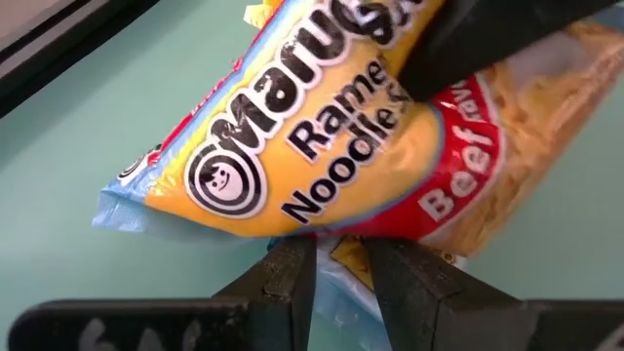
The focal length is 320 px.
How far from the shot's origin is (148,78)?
15.4 cm

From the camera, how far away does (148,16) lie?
16.9cm

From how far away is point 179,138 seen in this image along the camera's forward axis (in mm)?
87

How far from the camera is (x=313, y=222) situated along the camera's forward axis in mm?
85

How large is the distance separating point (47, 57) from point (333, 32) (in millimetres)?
152

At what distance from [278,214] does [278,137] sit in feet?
0.068

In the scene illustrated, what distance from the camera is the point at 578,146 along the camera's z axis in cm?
14.5

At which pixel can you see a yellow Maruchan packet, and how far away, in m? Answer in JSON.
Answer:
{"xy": [322, 136], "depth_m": 0.077}

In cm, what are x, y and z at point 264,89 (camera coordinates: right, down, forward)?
(-1.2, -2.2, 7.6)

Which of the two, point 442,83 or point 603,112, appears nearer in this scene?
point 442,83

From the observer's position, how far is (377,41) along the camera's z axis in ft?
0.239

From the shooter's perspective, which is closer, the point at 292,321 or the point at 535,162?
the point at 292,321

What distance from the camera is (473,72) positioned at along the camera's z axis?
0.076 metres

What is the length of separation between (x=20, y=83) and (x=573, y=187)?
0.830 ft

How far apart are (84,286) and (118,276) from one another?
0.013 metres

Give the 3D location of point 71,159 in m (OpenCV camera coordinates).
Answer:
(-0.106, -0.008, 0.137)

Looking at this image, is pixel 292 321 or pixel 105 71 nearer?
pixel 292 321

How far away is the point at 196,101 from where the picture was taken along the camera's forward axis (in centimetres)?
14.9
